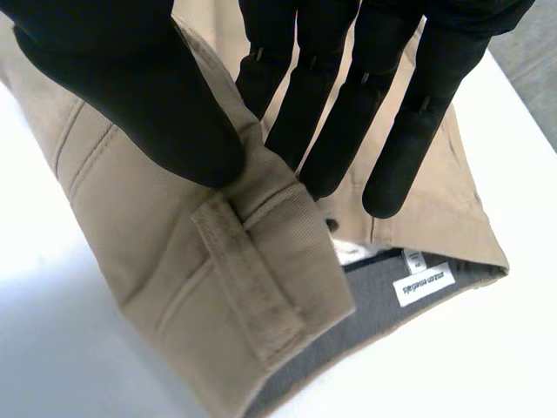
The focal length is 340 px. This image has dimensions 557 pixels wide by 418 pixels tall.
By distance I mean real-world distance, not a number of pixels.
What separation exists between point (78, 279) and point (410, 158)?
14.3cm

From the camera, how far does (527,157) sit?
1.620 feet

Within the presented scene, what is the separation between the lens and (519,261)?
34.5cm

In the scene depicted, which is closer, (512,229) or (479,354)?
(479,354)

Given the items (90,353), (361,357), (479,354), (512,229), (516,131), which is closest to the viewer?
(90,353)

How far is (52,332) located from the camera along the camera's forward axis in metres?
0.136

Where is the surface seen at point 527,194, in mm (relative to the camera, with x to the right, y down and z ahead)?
(323, -15, 435)

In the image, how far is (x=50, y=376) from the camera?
0.131m

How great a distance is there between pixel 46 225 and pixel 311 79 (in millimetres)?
127

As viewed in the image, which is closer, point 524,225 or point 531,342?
point 531,342

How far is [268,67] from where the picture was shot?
132mm

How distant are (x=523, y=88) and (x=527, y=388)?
54.6 cm

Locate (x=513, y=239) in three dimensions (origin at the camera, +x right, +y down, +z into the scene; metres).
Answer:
(0.255, 0.036, 0.363)

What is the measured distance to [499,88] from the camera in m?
0.563

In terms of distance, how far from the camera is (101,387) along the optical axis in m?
0.136

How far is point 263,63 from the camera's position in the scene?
131 mm

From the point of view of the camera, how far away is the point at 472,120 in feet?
1.452

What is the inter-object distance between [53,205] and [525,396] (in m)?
0.339

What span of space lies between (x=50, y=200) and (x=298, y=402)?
0.499ft

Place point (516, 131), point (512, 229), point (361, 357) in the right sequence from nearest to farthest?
point (361, 357) → point (512, 229) → point (516, 131)

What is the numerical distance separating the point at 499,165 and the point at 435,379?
1.053 ft

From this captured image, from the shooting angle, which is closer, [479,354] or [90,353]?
[90,353]

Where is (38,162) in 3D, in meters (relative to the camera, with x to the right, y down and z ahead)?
(-0.108, -0.020, 0.155)
